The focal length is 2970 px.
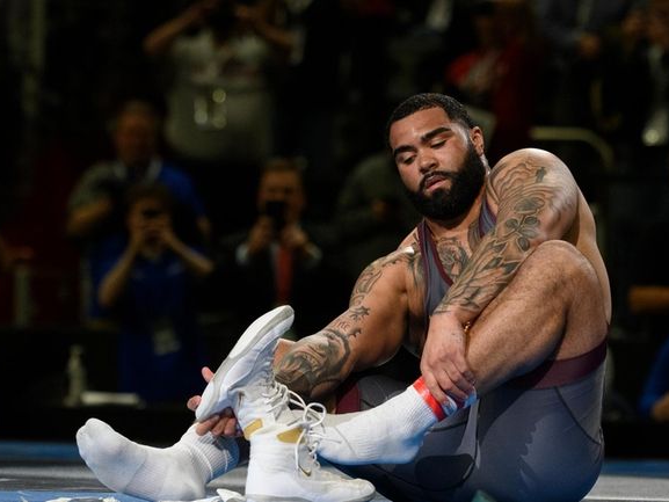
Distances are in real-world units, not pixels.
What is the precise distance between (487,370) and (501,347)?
54 millimetres

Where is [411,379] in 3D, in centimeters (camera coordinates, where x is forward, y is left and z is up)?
(1067, -28, -46)

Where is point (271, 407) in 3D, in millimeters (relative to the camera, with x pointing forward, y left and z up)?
(5843, 123, -308)

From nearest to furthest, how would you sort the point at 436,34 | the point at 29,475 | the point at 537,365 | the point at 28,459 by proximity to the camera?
the point at 537,365 < the point at 29,475 < the point at 28,459 < the point at 436,34

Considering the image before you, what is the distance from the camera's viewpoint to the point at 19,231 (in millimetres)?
15762

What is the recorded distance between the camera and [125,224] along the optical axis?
41.9 feet

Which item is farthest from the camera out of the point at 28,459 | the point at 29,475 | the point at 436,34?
the point at 436,34

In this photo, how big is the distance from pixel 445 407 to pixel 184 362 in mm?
6838

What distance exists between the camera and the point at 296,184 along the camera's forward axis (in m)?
12.7

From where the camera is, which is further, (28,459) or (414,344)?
(28,459)

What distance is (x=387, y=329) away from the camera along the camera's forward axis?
672 centimetres

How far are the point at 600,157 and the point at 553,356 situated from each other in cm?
841

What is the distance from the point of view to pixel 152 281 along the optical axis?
12.5 metres

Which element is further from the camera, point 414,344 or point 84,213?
point 84,213

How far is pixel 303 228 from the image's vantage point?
1327 cm

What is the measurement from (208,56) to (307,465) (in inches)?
349

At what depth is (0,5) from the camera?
1528 cm

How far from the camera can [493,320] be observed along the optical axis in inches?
230

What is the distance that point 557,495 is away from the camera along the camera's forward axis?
6221mm

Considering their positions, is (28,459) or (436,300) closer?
(436,300)

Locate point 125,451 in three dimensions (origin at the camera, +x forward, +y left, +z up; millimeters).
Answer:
(5794, 407, -391)

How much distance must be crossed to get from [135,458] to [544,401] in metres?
0.86

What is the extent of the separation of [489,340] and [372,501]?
2.99 feet
